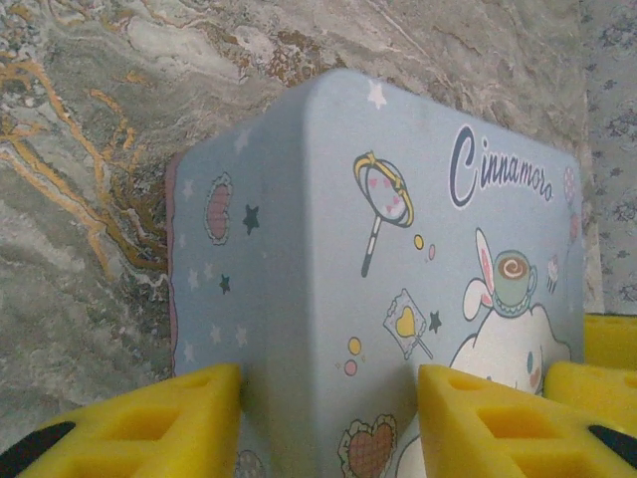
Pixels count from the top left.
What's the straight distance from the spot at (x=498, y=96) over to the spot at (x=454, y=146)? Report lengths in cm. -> 24.0 centimeters
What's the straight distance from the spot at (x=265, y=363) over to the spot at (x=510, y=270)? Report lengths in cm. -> 8.6 centimeters
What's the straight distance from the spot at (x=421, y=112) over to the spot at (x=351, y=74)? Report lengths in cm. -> 2.2 centimeters
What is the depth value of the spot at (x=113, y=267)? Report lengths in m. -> 0.116 meters
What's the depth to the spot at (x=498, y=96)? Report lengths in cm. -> 30.1 centimeters
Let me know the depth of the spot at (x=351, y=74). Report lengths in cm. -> 8.1 centimeters
